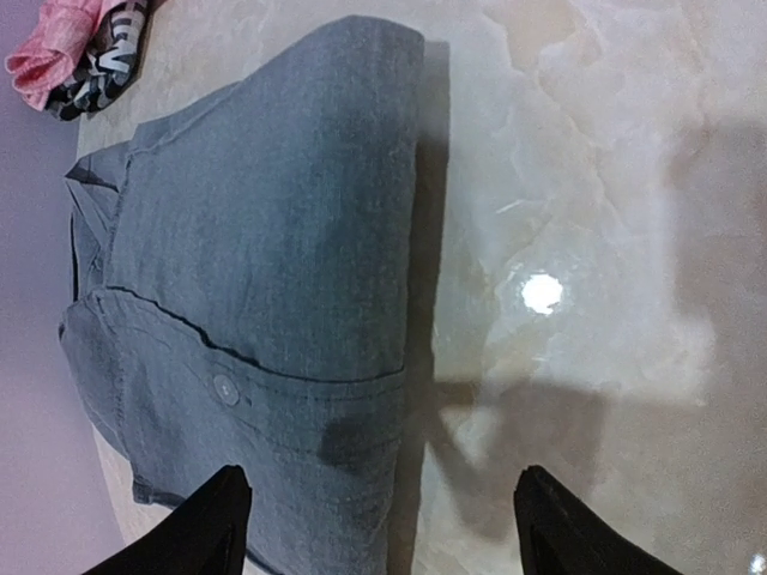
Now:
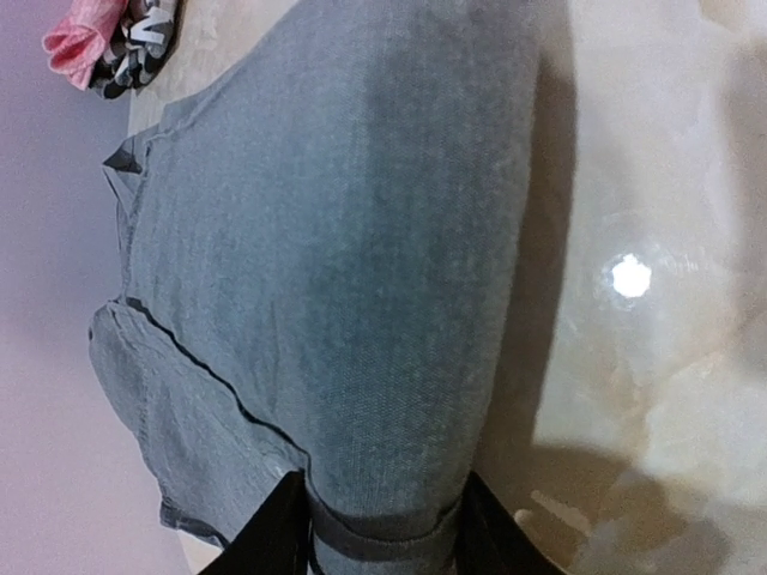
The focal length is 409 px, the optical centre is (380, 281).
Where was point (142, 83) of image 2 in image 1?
[98, 107]
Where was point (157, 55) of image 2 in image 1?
[121, 83]
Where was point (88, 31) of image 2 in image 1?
[53, 55]
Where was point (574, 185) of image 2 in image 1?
[440, 167]
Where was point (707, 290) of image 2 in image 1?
[517, 213]
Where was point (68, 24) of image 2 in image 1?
[35, 47]
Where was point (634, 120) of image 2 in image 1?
[472, 129]
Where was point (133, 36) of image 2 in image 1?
[102, 64]
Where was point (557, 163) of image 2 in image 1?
[431, 156]
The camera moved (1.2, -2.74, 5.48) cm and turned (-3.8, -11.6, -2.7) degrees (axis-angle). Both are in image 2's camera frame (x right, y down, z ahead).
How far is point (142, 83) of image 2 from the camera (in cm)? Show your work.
In image 1: (98, 107)
Lens distortion: too large to triangulate
Estimated depth ≈ 30.1 cm
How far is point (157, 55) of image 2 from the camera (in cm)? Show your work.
In image 1: (121, 83)
Lens distortion: too large to triangulate
Estimated depth ≈ 24.4 cm
